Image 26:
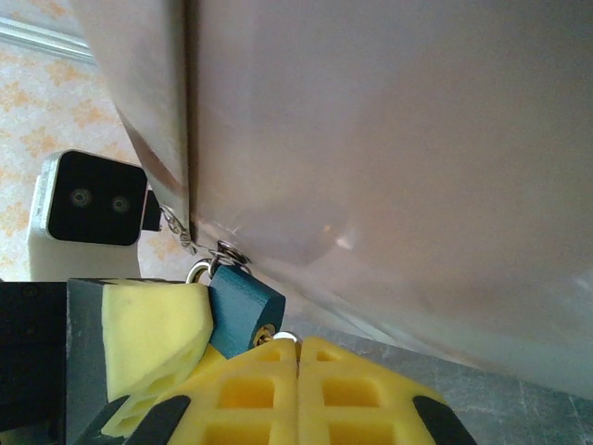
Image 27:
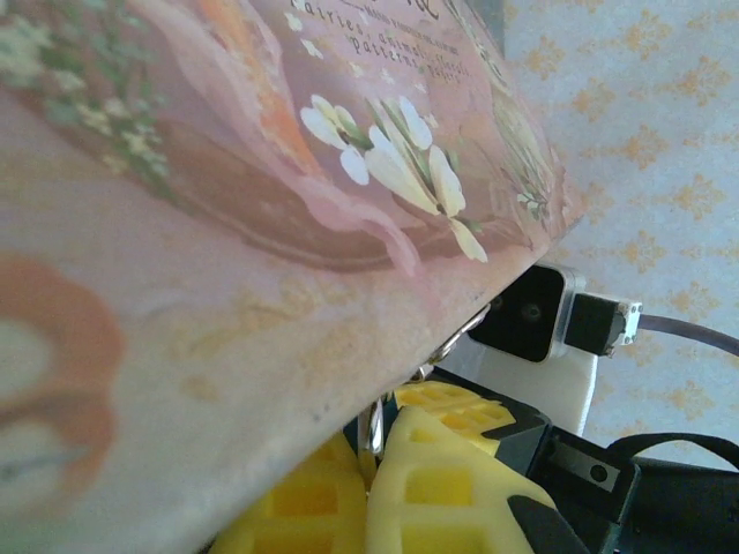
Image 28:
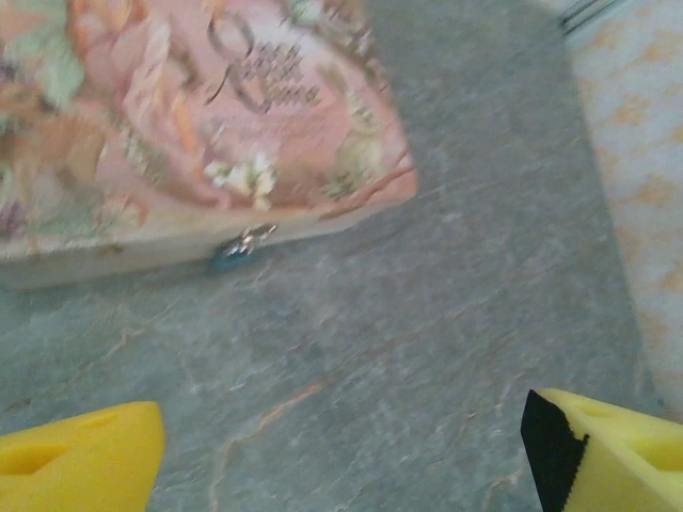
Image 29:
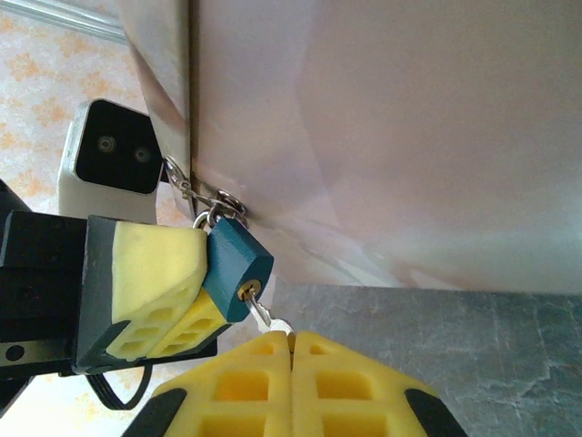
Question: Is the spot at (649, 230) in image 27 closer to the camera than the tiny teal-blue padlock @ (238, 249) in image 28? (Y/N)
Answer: N

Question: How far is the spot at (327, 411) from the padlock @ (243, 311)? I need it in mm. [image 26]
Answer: 46 mm

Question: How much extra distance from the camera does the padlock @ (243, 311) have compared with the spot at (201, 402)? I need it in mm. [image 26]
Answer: 39 mm

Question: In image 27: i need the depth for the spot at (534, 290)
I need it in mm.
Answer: 192 mm

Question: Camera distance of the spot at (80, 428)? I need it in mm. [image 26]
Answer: 115 mm

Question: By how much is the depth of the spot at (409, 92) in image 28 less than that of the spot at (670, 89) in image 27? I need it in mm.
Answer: 139 mm

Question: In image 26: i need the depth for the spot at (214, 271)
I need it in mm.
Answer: 114 mm

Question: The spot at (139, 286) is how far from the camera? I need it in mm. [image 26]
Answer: 113 mm

